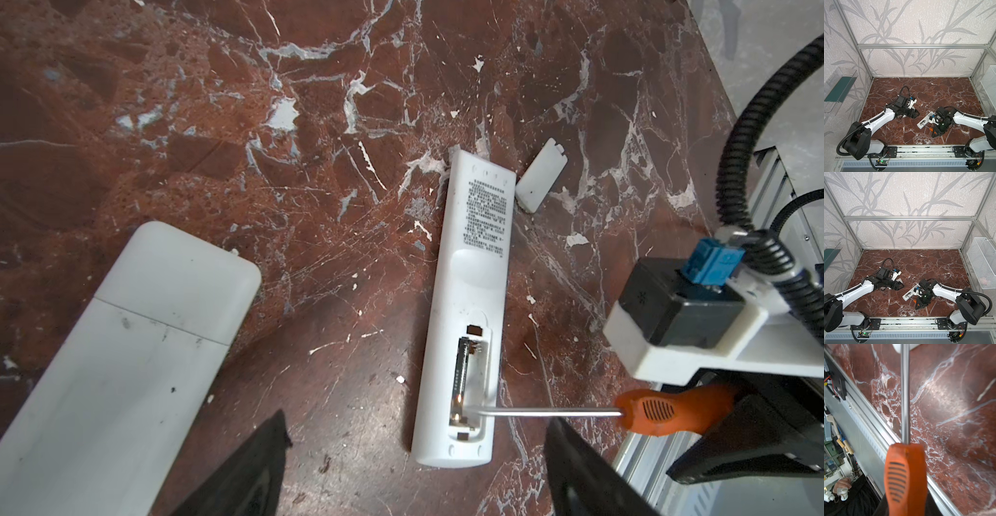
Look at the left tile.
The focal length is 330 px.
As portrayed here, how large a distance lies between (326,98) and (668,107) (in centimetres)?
40.5

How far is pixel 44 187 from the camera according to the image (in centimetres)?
13.9

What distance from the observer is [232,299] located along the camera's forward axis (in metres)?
0.15

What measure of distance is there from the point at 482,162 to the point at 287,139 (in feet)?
0.41

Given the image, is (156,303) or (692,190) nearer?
(156,303)

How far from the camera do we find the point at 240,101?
0.18 m

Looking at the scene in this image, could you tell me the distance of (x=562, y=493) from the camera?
0.273 ft

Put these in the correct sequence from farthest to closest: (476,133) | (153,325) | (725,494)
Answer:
1. (725,494)
2. (476,133)
3. (153,325)

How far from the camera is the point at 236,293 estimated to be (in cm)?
15.1

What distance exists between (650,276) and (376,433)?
15.9cm

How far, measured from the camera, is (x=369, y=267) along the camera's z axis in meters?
0.20

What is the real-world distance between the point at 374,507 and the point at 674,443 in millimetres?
295

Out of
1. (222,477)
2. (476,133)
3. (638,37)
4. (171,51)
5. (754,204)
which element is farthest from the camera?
(754,204)

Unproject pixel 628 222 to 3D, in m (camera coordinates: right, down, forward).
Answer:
(0.211, -0.033, 0.316)

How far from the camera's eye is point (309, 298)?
0.18 m

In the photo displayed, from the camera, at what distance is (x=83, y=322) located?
0.13 meters

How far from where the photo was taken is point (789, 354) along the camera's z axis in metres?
0.14

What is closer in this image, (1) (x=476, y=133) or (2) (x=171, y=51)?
(2) (x=171, y=51)

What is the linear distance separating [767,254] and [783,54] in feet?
1.85

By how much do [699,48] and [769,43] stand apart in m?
0.12

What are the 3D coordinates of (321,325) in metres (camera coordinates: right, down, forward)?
(-0.050, 0.035, 0.181)

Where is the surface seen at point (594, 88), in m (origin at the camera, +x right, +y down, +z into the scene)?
(0.181, -0.156, 0.318)

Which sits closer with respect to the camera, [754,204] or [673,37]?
[673,37]
